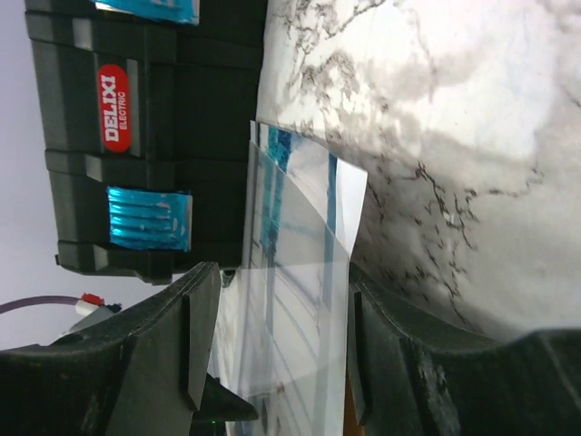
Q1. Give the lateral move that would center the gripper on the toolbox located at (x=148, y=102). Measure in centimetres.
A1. Left by 12.7 cm

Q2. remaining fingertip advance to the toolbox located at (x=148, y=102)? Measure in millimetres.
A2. 216 mm

